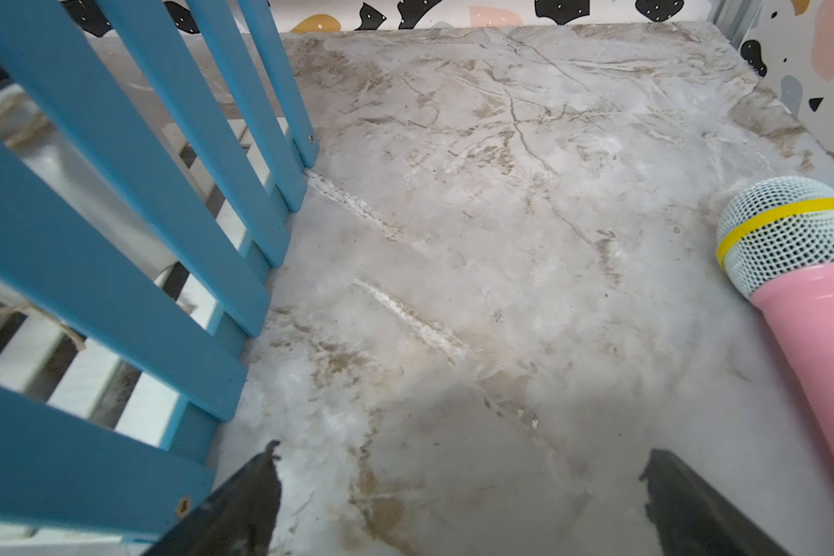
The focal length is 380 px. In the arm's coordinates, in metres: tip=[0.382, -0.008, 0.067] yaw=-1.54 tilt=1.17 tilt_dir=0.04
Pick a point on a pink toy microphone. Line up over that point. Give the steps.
Pink toy microphone: pixel (792, 253)
Spot straight below the gripper: (469, 511)
Error right in the image: about 0.128 m
Error up in the image: about 0.075 m
Image right, in the arm's axes = (cos(yaw), sin(yaw)) = (cos(-1.54), sin(-1.54)) = (0.031, -1.000)
Image up, in the arm's axes = (-sin(yaw), cos(yaw)) = (1.000, 0.031)
Move = error right * image right + error up * image up = 0.128 * (0.031, -1.000) + 0.075 * (1.000, 0.031) = (0.079, -0.126) m
New position = tip + move = (0.382, -0.008) + (0.079, -0.126) = (0.461, -0.134) m
Distance to move = sqrt(0.079^2 + (-0.126)^2) = 0.149 m
Lined up already (within 0.02 m)? 0.149 >= 0.02, so no
